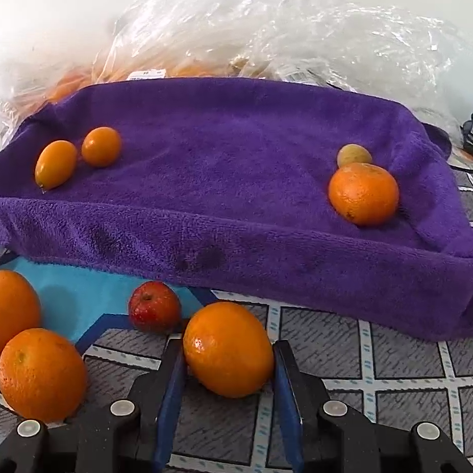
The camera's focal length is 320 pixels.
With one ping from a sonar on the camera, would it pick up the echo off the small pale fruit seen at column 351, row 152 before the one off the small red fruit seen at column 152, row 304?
no

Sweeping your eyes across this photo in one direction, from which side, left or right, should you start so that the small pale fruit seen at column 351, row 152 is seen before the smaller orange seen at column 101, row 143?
right

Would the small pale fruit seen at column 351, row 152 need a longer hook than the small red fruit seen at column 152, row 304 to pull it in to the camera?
yes

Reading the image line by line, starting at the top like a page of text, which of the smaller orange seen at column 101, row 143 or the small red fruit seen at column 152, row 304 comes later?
the small red fruit

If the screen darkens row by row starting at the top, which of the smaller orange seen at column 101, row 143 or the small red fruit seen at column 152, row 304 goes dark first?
the smaller orange

